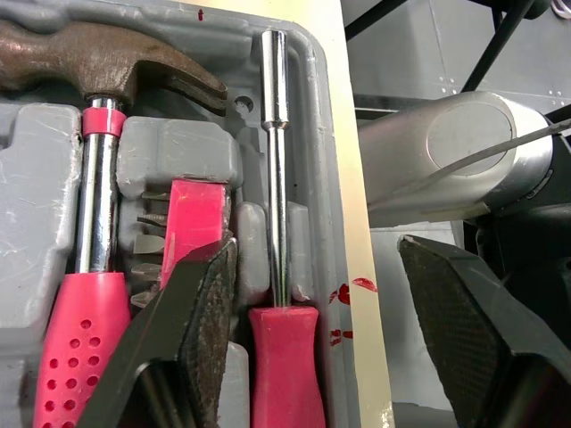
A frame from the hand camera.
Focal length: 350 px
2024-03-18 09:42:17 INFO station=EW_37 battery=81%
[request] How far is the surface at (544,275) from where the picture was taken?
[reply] roughly 21.2 cm
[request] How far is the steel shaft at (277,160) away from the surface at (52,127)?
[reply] roughly 6.6 cm
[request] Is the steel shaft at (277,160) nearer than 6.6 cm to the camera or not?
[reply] no
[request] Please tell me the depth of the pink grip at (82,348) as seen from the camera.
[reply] roughly 8.6 cm
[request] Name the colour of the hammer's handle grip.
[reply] Pink
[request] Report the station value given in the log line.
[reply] EW_37
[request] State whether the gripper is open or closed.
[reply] The gripper is open.
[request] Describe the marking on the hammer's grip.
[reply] Rows of small round dots
